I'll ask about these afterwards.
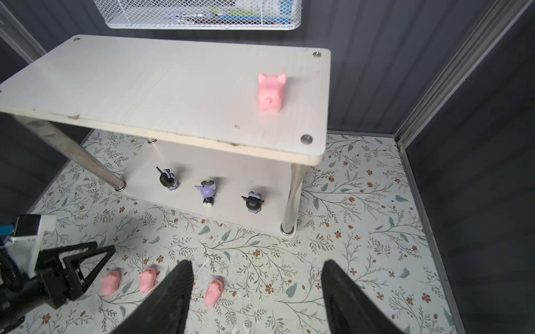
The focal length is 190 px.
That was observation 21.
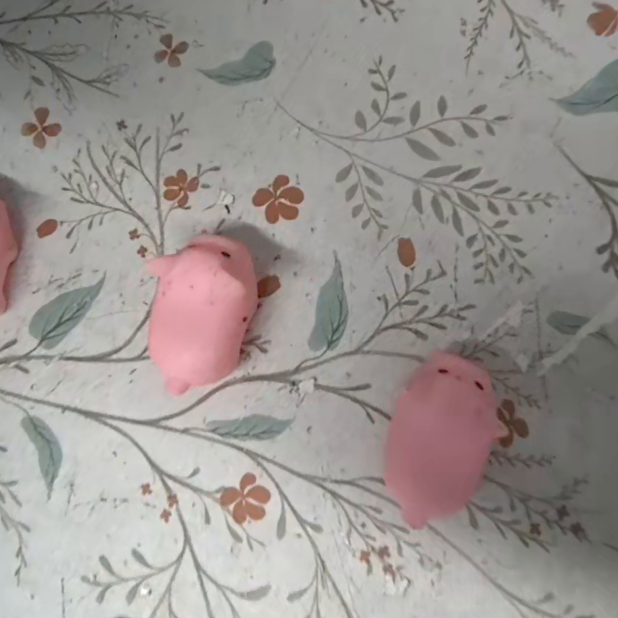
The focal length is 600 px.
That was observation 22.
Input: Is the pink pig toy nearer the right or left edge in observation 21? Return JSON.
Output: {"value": "left"}
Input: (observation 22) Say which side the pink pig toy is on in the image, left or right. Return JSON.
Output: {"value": "right"}
